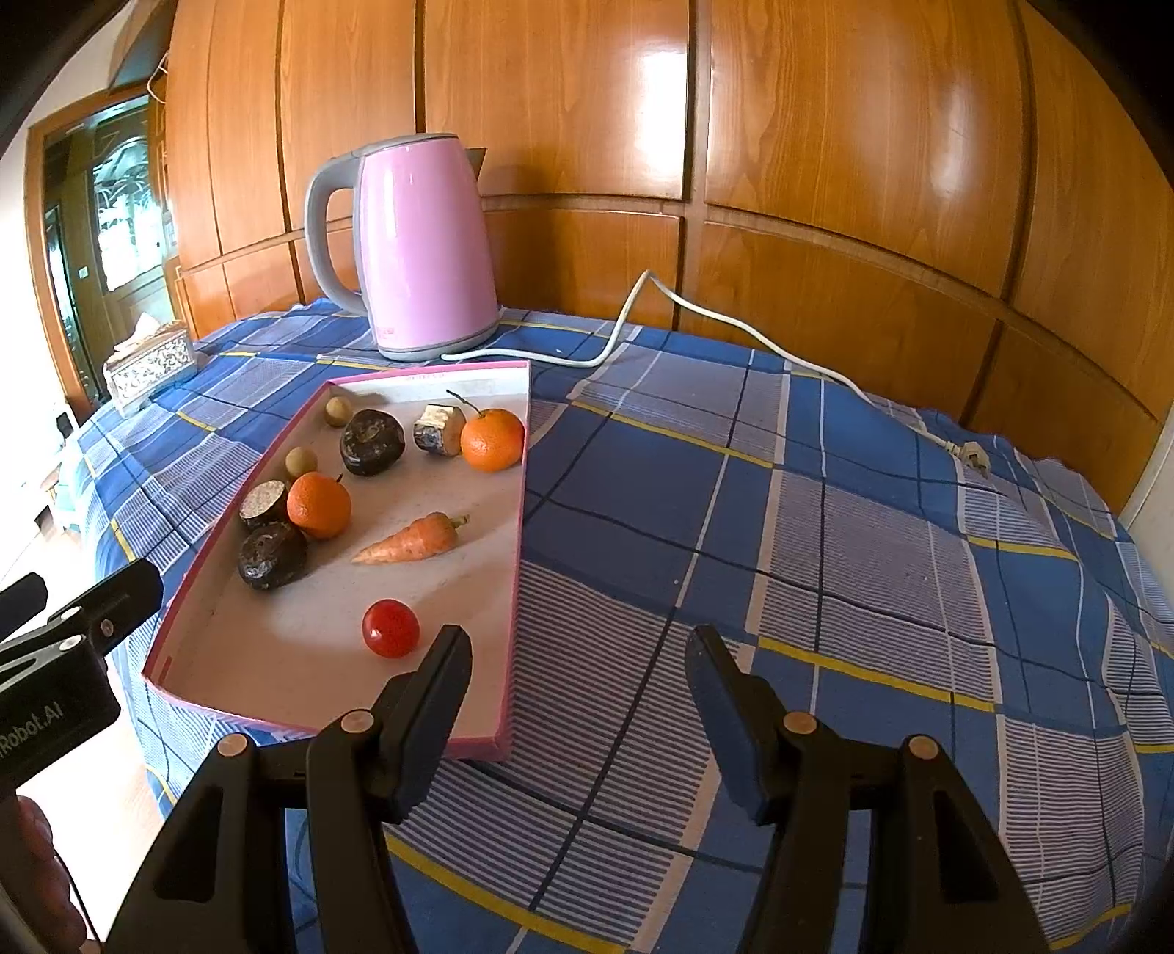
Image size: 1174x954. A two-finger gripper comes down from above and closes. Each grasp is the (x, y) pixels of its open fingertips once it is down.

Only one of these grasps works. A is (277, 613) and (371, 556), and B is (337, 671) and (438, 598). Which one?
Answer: B

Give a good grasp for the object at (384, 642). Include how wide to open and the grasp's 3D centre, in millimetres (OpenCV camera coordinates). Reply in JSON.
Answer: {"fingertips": [[351, 663], [442, 621]], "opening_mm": 47, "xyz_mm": [-80, 58, 184]}

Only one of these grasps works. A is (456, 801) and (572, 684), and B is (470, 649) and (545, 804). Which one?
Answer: B

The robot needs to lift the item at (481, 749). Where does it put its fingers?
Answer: [[471, 710], [544, 757]]

